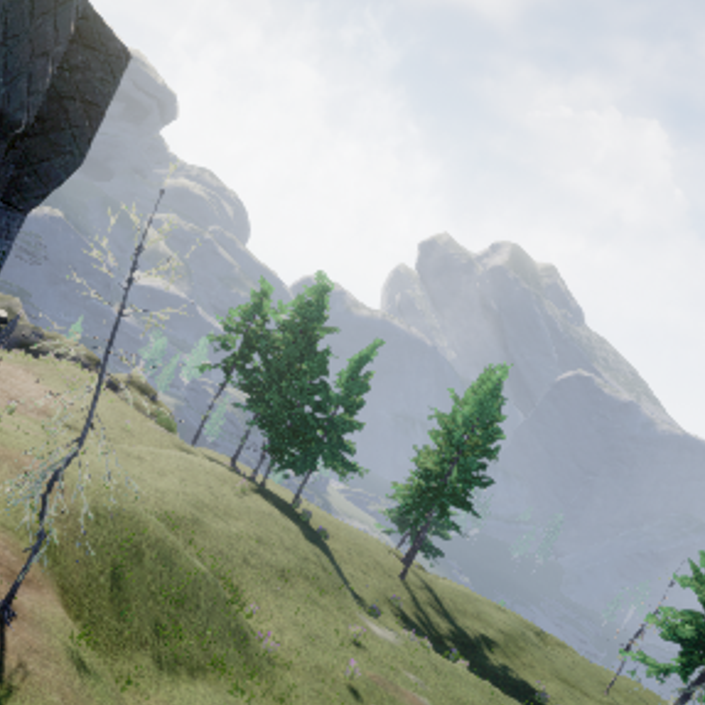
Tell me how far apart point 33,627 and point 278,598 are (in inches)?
606

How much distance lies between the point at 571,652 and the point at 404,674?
27564mm

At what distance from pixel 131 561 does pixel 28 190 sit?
1637 cm

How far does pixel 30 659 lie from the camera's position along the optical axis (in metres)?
13.9

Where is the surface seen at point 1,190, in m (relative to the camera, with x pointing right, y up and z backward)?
(-3.37, 1.56, -6.93)

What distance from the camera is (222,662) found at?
67.7ft

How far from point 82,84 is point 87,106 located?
21cm

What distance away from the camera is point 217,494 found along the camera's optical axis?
117 feet

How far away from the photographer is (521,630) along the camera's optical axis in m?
51.4

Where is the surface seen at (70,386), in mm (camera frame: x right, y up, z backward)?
(-18565, -2223, -49135)

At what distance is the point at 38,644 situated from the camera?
14.5 metres

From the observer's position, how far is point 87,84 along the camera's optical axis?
23.2 ft

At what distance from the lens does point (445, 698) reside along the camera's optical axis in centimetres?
2976

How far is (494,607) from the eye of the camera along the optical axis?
54174 millimetres

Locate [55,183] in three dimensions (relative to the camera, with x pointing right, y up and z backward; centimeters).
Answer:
(-290, 166, -715)

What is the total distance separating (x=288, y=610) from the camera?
2898 cm

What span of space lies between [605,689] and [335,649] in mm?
28004
